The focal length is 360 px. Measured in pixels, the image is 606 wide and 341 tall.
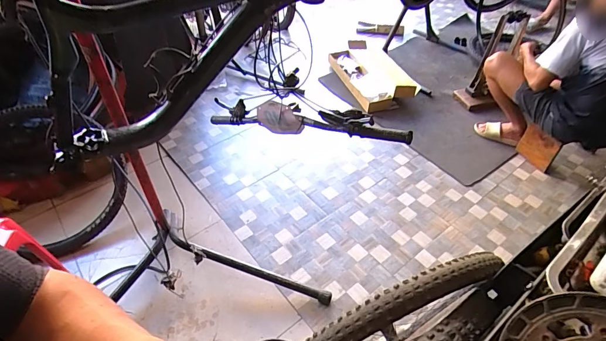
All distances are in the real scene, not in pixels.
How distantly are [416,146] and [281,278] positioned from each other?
1.032m

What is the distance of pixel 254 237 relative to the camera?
160.7 centimetres

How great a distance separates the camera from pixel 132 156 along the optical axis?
1.183 metres

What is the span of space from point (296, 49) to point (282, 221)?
1413 millimetres

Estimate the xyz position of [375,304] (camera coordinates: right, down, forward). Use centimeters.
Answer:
(14.2, 26.1, 70.6)

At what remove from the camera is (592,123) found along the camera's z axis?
1520 mm

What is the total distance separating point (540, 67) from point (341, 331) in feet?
4.809

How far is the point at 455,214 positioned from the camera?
1.664 m

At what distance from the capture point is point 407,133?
2.981 feet

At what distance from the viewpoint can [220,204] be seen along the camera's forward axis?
1.729 meters

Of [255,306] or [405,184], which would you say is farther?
[405,184]

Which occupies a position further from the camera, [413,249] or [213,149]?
[213,149]

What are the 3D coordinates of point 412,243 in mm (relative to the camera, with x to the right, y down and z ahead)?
(477, 317, 1572)

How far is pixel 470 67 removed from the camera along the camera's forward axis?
246.2cm

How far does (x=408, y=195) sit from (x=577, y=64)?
2.948ft

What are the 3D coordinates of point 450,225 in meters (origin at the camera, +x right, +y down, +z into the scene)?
(0.663, 0.249, 1.629)

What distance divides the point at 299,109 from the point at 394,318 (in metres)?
0.664

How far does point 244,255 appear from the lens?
155.3cm

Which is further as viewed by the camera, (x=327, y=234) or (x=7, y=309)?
(x=327, y=234)

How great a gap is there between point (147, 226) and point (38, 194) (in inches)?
24.24

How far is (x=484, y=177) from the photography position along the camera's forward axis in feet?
5.932

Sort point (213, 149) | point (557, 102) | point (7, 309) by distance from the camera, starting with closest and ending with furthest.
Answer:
point (7, 309) → point (557, 102) → point (213, 149)

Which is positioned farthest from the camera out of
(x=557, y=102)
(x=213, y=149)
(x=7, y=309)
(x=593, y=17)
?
(x=213, y=149)
